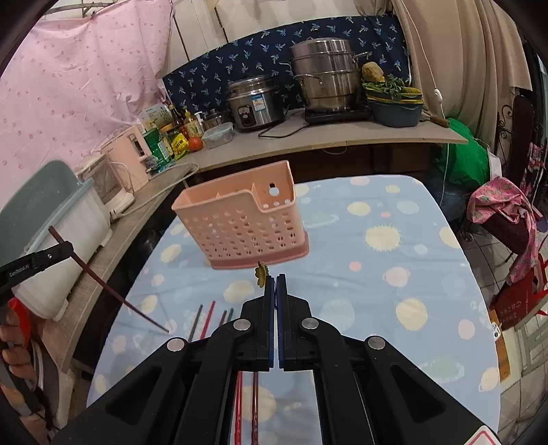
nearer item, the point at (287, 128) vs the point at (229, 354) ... point at (229, 354)
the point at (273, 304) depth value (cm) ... 9.6
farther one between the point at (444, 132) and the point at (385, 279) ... point at (444, 132)
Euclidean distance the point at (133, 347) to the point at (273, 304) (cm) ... 37.2
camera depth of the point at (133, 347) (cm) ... 28.5
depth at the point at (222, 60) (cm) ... 88.6
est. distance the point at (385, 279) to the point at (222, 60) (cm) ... 128.4
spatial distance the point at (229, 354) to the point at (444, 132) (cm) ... 91.6
